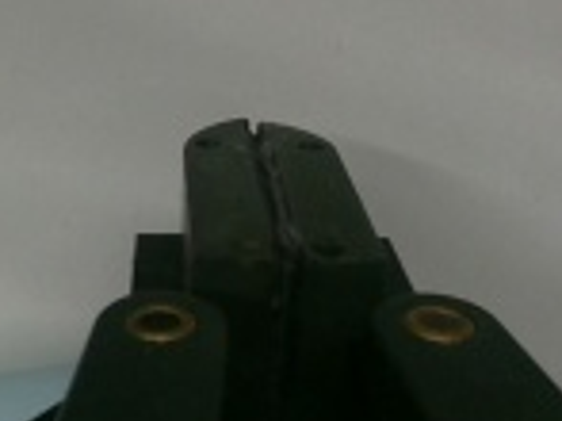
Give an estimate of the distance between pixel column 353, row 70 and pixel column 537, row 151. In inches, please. 1.2 inches
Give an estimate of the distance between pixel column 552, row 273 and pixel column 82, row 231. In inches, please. 2.7 inches
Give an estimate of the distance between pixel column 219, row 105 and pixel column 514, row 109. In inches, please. 1.8 inches
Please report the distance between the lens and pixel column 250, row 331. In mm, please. 72 millimetres
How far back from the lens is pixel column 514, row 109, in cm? 13.0 centimetres
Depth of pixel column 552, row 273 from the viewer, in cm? 12.4 centimetres
